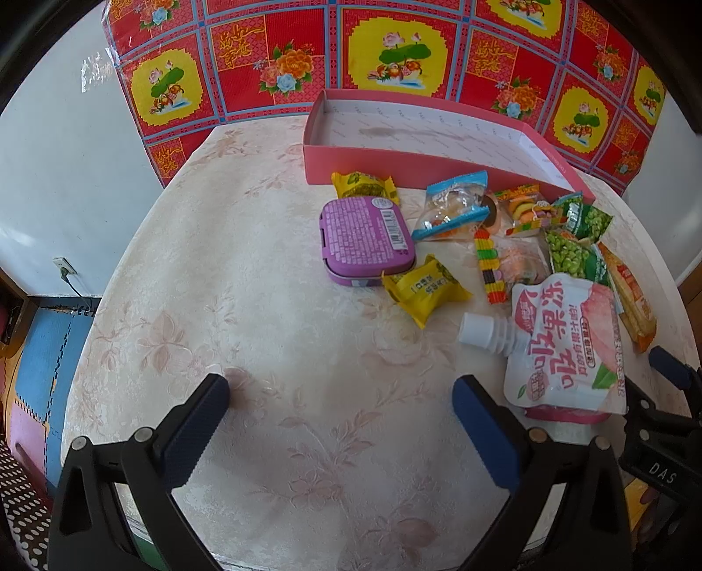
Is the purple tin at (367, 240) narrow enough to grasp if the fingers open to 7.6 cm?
yes
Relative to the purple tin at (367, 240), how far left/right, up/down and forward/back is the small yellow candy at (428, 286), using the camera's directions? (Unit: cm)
right by 2.7 cm, down by 2.4 cm, back by 1.5 cm
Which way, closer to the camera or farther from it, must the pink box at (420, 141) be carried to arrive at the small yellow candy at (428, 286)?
closer
